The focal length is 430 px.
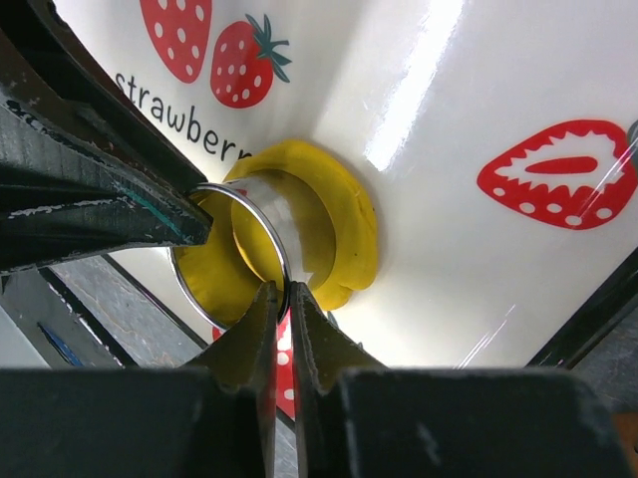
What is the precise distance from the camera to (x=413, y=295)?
163 mm

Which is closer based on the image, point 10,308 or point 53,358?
point 53,358

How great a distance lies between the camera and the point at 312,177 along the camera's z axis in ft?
0.537

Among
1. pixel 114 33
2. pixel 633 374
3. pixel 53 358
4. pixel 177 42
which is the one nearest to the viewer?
pixel 633 374

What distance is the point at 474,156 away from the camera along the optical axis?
0.136 metres

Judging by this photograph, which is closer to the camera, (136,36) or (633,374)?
(633,374)

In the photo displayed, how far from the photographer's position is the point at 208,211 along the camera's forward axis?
0.175 meters

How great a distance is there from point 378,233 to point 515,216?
0.047 m

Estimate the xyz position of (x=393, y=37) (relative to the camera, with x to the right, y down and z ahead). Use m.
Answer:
(0.023, -0.063, 0.136)

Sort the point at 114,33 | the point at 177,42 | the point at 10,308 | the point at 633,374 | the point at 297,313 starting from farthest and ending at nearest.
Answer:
the point at 10,308 → the point at 114,33 → the point at 177,42 → the point at 633,374 → the point at 297,313

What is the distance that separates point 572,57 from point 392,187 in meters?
0.063

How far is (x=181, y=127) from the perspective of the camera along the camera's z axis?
0.201 m

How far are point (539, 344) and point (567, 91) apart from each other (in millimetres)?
78

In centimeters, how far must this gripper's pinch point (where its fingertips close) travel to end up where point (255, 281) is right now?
4.1

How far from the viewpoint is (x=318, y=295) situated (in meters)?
0.179

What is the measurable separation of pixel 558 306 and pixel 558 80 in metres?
0.066

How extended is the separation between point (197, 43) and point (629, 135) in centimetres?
15.6

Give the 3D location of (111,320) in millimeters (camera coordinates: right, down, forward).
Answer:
(-159, 62, 318)

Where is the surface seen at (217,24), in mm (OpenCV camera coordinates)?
(-41, -86, 170)

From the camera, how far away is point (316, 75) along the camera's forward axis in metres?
0.155

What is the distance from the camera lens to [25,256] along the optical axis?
0.443ft

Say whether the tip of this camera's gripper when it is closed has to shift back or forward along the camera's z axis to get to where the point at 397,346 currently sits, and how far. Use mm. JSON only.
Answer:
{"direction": "forward", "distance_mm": 25}

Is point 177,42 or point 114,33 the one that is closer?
point 177,42

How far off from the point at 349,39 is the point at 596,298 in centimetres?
11.0

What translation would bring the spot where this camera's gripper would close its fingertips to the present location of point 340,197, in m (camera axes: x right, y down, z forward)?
(0.019, -0.033, 0.010)

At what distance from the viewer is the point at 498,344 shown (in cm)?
15.0

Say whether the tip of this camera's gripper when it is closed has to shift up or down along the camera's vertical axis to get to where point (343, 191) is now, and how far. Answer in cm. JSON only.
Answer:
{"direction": "up", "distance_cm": 3.5}
